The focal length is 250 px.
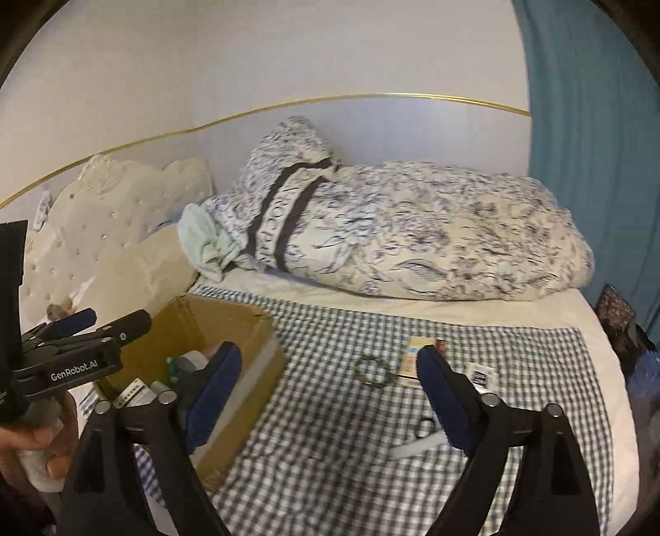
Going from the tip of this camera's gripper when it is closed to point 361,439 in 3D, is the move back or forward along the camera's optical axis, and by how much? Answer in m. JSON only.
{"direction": "forward", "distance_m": 0.199}

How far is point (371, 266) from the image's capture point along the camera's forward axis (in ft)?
1.938

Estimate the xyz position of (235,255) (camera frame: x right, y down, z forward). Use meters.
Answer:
(-0.299, -0.067, 0.767)

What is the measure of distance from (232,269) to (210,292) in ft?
0.525

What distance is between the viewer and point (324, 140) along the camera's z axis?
38.03 inches

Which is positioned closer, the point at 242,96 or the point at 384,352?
the point at 384,352

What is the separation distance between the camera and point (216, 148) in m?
1.472

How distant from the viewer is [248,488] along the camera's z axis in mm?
257

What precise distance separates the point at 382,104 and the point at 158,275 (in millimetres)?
1197

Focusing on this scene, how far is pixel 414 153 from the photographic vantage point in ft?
3.582

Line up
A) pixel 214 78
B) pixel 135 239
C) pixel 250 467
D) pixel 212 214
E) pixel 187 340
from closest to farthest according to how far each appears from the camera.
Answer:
pixel 250 467
pixel 187 340
pixel 212 214
pixel 135 239
pixel 214 78

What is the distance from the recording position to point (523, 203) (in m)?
0.601

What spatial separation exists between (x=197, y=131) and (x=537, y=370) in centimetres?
214.5

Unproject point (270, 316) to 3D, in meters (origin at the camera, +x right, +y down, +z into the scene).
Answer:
(-0.092, 0.061, 0.385)

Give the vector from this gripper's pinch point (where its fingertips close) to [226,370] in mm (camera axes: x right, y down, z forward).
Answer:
(-45, 3, -32)

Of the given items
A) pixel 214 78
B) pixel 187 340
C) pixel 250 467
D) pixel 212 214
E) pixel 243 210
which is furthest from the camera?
pixel 214 78

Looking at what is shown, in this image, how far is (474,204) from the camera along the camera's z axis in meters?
0.688

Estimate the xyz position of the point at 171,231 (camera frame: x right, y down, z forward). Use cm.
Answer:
(-57.9, -16.6, 79.2)

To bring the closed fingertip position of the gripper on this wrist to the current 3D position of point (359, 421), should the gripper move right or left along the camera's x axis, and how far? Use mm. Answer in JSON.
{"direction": "right", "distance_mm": 46}

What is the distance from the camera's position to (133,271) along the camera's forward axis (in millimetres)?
614

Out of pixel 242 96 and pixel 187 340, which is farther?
pixel 242 96

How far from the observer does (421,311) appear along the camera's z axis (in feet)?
1.874

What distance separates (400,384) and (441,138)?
1.114 m

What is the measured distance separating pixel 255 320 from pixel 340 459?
0.258 m

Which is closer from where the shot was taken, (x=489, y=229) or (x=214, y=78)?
(x=489, y=229)

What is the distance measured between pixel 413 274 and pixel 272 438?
1.480ft

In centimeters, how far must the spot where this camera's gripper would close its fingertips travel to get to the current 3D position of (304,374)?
35.5
